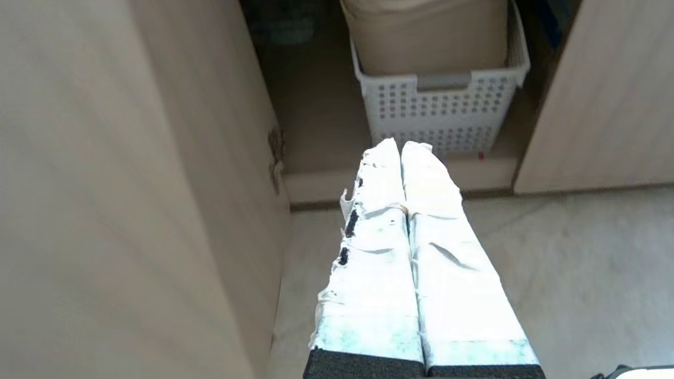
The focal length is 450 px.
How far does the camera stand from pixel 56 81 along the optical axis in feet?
0.912

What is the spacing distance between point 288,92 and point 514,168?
1.569 ft

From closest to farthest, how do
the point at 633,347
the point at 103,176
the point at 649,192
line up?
1. the point at 103,176
2. the point at 633,347
3. the point at 649,192

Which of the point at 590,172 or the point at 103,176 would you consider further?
the point at 590,172

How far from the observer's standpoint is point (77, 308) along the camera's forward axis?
304 millimetres

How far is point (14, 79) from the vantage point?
0.251 m

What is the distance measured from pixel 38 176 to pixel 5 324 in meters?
0.083

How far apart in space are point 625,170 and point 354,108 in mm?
497

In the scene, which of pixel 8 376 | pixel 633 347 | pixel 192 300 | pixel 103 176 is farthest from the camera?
pixel 633 347

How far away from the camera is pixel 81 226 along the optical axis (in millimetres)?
303

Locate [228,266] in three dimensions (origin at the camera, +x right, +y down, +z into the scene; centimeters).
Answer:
(-12.7, 9.0, 53.4)

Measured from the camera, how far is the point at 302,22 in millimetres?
1033

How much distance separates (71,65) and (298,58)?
0.749 m

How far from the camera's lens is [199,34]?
45.9cm

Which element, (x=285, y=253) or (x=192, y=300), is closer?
(x=192, y=300)

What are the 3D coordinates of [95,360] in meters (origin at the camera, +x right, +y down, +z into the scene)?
(-0.170, 0.120, 0.324)

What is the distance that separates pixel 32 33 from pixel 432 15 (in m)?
0.471

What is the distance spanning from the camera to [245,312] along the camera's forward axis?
59.7 centimetres

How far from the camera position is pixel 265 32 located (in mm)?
1039

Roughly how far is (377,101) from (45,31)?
0.486 metres

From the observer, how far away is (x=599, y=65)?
21.20 inches

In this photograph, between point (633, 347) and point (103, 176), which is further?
point (633, 347)

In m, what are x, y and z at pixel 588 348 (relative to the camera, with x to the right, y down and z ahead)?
(0.387, 0.244, 0.666)
